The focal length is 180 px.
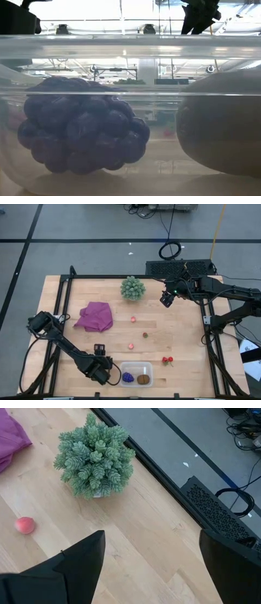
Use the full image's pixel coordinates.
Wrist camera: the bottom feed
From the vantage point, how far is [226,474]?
1629 millimetres

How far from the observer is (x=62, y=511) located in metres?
0.391

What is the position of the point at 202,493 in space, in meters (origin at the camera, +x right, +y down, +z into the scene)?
(0.340, -0.058, 0.831)

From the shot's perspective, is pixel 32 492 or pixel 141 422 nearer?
pixel 32 492

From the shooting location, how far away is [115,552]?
0.379 meters

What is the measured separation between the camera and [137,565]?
0.378 meters

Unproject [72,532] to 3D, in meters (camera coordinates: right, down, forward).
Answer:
(-0.122, 0.055, 0.379)

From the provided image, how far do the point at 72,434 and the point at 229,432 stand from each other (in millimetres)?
2040

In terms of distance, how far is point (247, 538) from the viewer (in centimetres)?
43.4

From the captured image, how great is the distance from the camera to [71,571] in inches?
2.53

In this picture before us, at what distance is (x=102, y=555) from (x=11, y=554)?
0.328 meters

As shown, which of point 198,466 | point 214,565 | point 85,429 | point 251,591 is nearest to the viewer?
point 251,591

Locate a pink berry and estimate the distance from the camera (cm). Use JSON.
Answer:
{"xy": [24, 525], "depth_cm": 34.0}

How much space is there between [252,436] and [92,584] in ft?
7.585

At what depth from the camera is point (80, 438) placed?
309 mm

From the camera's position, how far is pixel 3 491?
381 mm

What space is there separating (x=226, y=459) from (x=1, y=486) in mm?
1829

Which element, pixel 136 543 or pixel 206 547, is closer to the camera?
pixel 206 547
